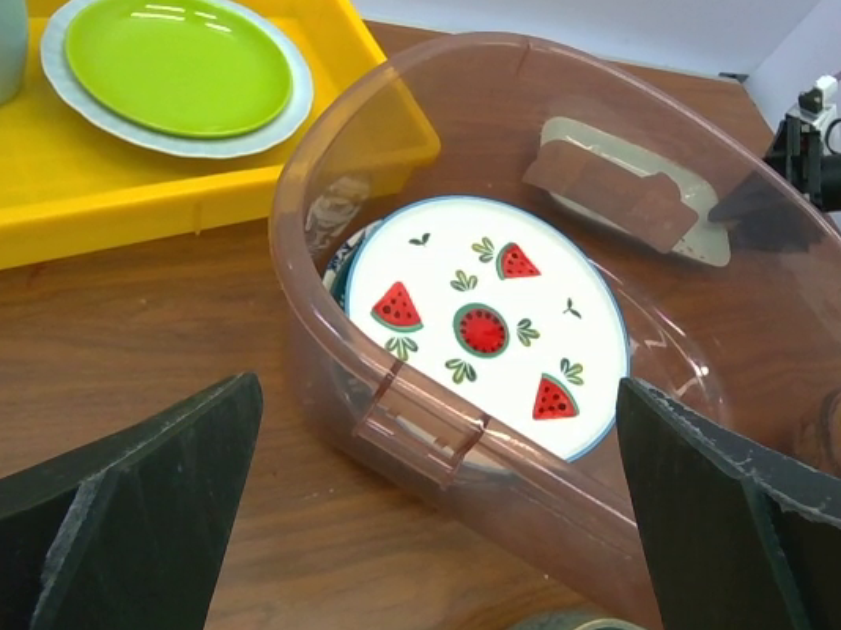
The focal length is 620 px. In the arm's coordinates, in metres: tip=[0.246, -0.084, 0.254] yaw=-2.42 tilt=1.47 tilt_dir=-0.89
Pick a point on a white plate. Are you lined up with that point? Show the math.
White plate: at (62, 79)
Spot straight below the gripper: (286, 575)
Gap right in the image ≈ -0.196 m
Gap up in the image ≈ 0.278 m
Image right, in the arm's axes = (cos(yaw), sin(yaw)) = (cos(-2.42), sin(-2.42)) = (-0.751, -0.661)
Image up, in the arm's axes = (-sin(yaw), cos(yaw)) = (0.661, -0.751)
Move = gap right × image right + gap up × image up = -0.196 × (-0.751, -0.661) + 0.278 × (0.661, -0.751) = (0.331, -0.079) m
Goal = tip + move = (0.246, -0.084) + (0.331, -0.079) = (0.577, -0.163) m
Length of the move = √(0.331² + (-0.079)²) = 0.340 m
Lined up (within 0.02 m)? 0.340 ≥ 0.02, so no
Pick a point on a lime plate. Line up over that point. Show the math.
Lime plate: at (174, 62)
Spot straight below the gripper: (286, 575)
Gap right in the image ≈ -0.142 m
Gap up in the image ≈ 0.331 m
Image right, in the arm's axes = (cos(yaw), sin(yaw)) = (cos(-2.42), sin(-2.42)) = (-0.751, -0.661)
Image up, in the arm's axes = (-sin(yaw), cos(yaw)) = (0.661, -0.751)
Move = gap right × image right + gap up × image up = -0.142 × (-0.751, -0.661) + 0.331 × (0.661, -0.751) = (0.325, -0.155) m
Goal = tip + move = (0.246, -0.084) + (0.325, -0.155) = (0.571, -0.239) m
Length of the move = √(0.325² + (-0.155)²) = 0.360 m
Lined up before moving (within 0.02 m)? 0.360 ≥ 0.02, so no
